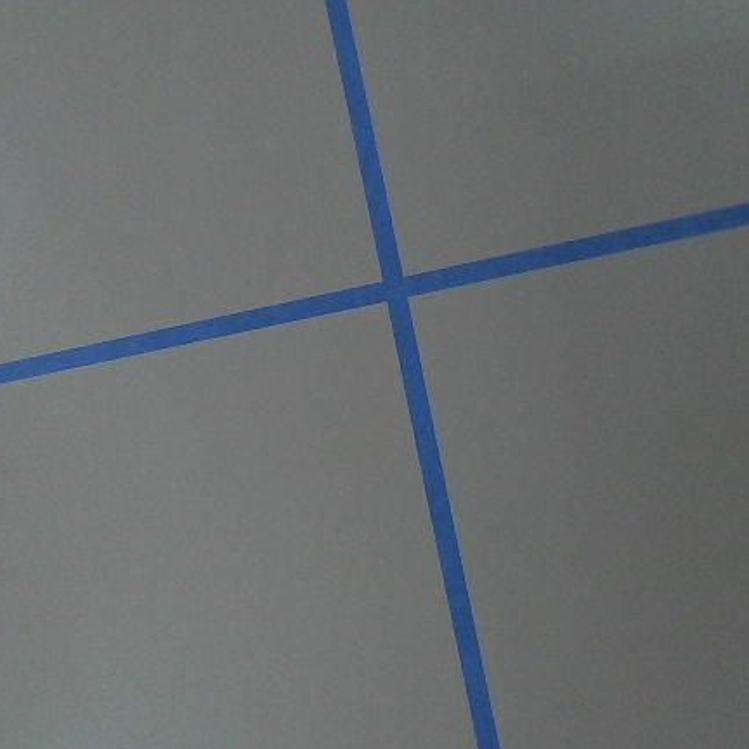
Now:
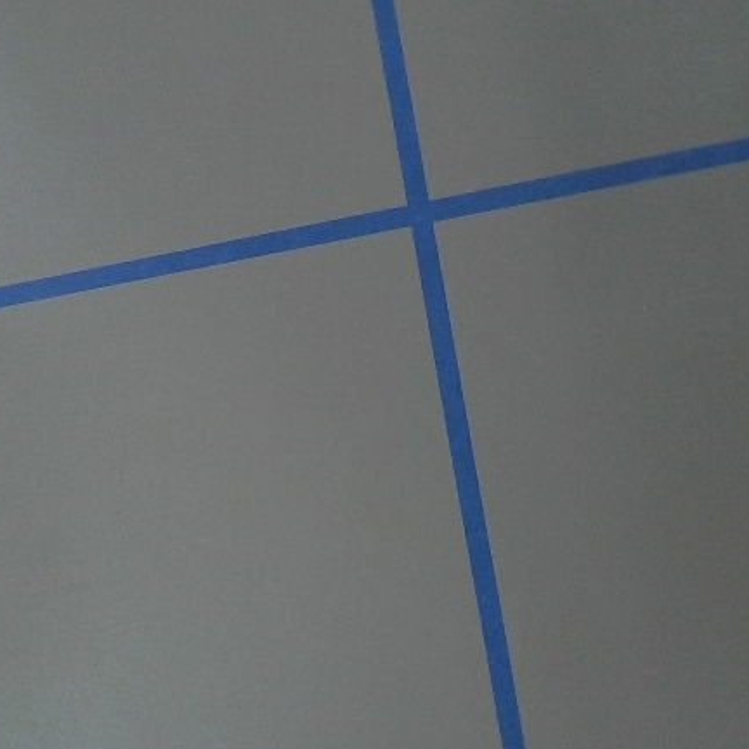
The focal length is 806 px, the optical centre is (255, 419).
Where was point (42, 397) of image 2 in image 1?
[37, 470]
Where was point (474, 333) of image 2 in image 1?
[450, 402]
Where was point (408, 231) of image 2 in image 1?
[383, 306]
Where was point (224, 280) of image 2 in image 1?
[210, 355]
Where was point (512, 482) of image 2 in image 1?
[491, 545]
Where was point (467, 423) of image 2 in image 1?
[446, 489]
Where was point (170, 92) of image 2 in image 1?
[155, 178]
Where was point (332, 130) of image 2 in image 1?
[309, 212]
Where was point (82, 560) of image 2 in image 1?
[78, 628]
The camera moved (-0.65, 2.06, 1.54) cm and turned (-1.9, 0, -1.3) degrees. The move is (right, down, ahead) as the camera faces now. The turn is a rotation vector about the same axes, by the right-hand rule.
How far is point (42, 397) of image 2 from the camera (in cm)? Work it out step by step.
Same point in image 1: (37, 470)
Lens distortion: small
Corrected for the turn = (37, 470) rotated by (1.9, 0, 1.3) degrees = (37, 438)
Shift in y = 438 - 397 = 41 px
Pixels from centre = 438 - 419 = 19 px
Depth = (focal length * move down - pixels from centre * move ahead) / shift = (806 * 2.06 - 19 * 1.54) / 41 = (1660.36 - 29.26) / 41 = 1631.1 / 41 = 39.8 cm
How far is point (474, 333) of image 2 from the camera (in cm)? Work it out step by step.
Same point in image 1: (450, 402)
Lens distortion: small
Corrected for the turn = (450, 402) rotated by (1.9, 0, 1.3) degrees = (451, 380)
Shift in y = 380 - 333 = 47 px
Pixels from centre = 380 - 419 = -39 px
Depth = (focal length * move down - pixels from centre * move ahead) / shift = (806 * 2.06 - (-39) * 1.54) / 47 = (1660.36 - (-60.06)) / 47 = 1720.42 / 47 = 36.6 cm
